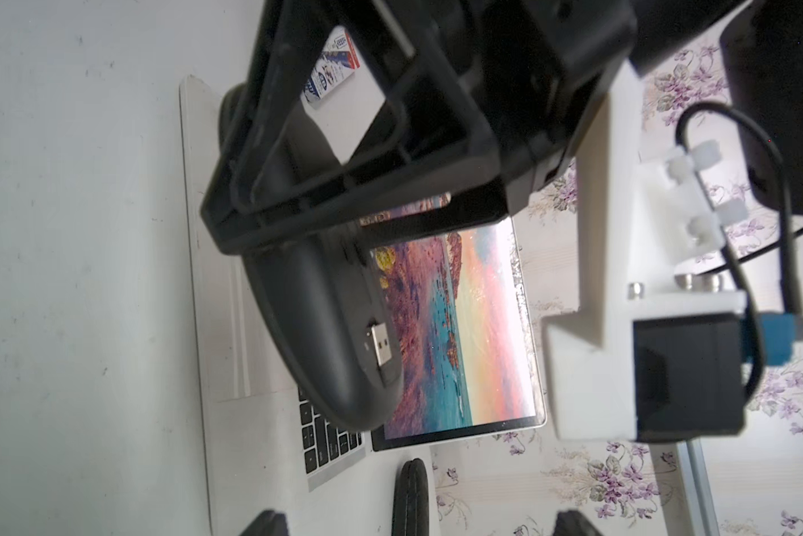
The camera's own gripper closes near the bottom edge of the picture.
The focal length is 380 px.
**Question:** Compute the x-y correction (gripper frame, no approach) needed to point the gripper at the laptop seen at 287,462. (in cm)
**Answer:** 10.6 cm left, 15.3 cm down

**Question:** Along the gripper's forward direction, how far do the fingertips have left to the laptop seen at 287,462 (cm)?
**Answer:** 16.5 cm

